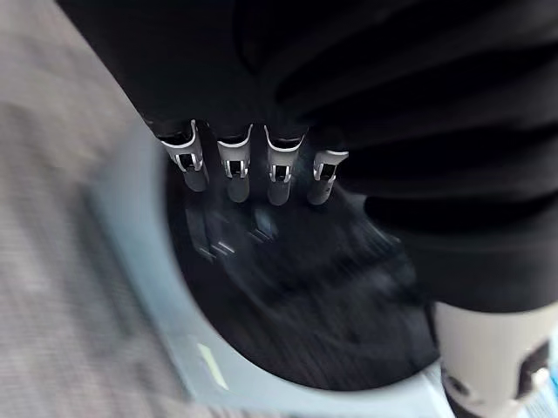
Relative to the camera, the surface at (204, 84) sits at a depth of 7 centimeters.
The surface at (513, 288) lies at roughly 11 centimeters from the camera.
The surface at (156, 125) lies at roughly 10 centimeters from the camera.
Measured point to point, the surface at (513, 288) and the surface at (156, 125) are 16 centimeters apart.
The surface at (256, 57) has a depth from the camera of 6 centimeters.
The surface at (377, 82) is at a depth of 6 centimeters.
